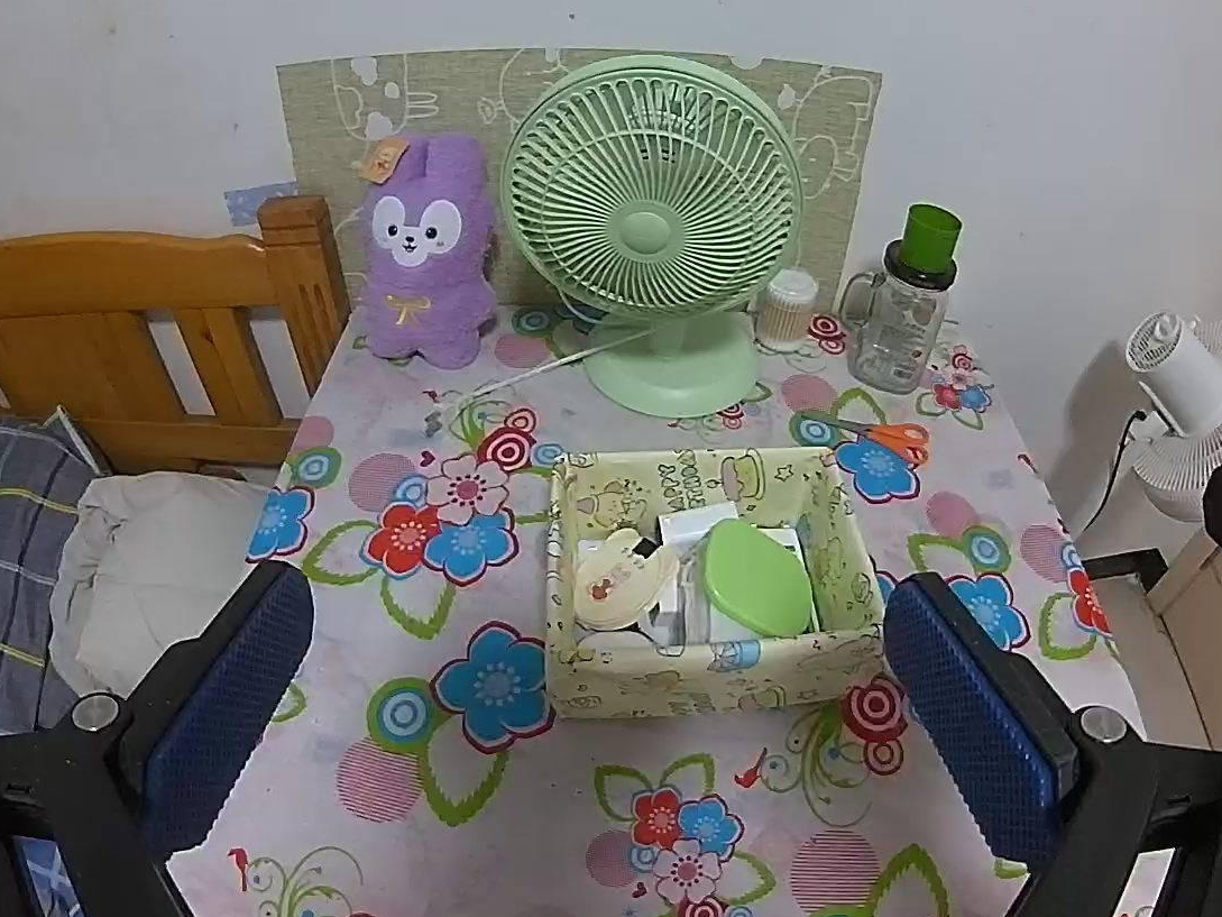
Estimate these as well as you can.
Suppose a robot drags the purple plush a little to the right. Relative to the image, is that away from the centre or toward the centre?
Options: away from the centre | toward the centre
-> toward the centre
Cropping away the half of the image with the purple plush, which half would be kept, right or left?
Options: right | left
-> right
